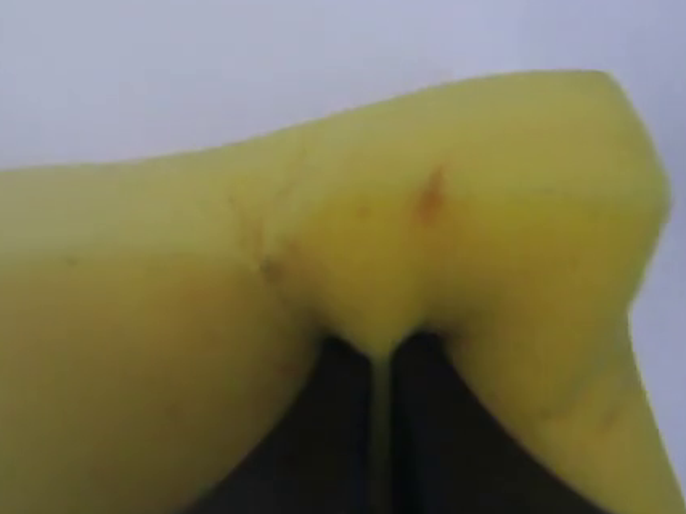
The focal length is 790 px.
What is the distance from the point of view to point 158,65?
17.1cm

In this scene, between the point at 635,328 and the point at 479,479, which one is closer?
the point at 479,479

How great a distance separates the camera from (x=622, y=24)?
0.17 meters

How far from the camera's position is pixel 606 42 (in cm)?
17.4

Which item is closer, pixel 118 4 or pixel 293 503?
pixel 293 503

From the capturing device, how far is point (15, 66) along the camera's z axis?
170 mm

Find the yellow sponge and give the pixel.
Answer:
(105, 347)

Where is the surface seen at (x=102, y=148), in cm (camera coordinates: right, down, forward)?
(-5.3, -2.4, 17.5)

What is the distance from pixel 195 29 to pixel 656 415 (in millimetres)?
143

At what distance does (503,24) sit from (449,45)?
0.042 feet

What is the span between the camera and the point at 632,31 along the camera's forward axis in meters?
0.17

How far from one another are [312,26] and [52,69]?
0.06 meters

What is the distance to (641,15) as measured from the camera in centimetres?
17.3

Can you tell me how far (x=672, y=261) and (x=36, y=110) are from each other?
0.15 m

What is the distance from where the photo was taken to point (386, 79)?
0.17m

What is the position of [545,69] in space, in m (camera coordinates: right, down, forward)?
(0.046, -0.042, 0.175)

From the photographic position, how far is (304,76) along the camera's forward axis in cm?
17.3
